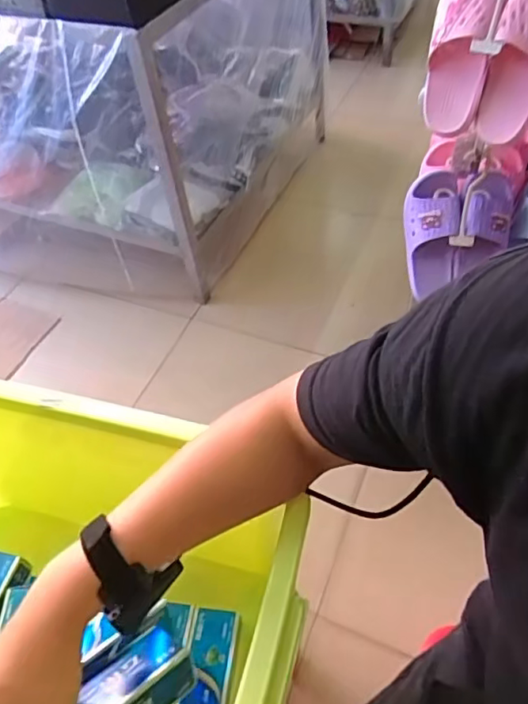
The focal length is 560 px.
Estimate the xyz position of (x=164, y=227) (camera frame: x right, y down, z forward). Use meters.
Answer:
(-0.269, -0.337, 1.519)

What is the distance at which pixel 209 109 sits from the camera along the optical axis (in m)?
1.637

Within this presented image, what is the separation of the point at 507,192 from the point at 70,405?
0.844m

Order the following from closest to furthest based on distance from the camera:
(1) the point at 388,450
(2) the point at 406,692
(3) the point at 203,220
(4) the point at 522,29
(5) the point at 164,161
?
(1) the point at 388,450 < (2) the point at 406,692 < (4) the point at 522,29 < (5) the point at 164,161 < (3) the point at 203,220

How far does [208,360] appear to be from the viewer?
1526 millimetres

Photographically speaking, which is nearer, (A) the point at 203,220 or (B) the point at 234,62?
(A) the point at 203,220

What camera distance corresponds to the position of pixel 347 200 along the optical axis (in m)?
1.949

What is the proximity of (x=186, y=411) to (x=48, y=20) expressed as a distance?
36.68 inches

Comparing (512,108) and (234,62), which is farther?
(234,62)

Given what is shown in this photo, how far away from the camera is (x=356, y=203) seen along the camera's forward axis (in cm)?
196.1

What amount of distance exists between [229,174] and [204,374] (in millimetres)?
586

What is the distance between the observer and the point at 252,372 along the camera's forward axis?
1537 mm

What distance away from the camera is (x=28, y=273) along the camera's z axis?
1766 mm

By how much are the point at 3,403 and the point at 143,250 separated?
1054 millimetres

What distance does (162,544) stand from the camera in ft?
1.436

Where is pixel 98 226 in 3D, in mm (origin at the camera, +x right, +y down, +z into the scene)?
(-474, -363, 1619)

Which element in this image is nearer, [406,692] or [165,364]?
[406,692]

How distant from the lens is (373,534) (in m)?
1.111

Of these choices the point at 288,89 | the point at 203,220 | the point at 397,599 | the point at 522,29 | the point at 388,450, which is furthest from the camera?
the point at 288,89

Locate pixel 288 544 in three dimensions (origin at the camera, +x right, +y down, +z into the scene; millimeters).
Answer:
(20, 155, 462)

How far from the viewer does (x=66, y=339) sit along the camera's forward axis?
5.488ft

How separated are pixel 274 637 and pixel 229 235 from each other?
1381 mm

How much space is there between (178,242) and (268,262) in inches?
12.93
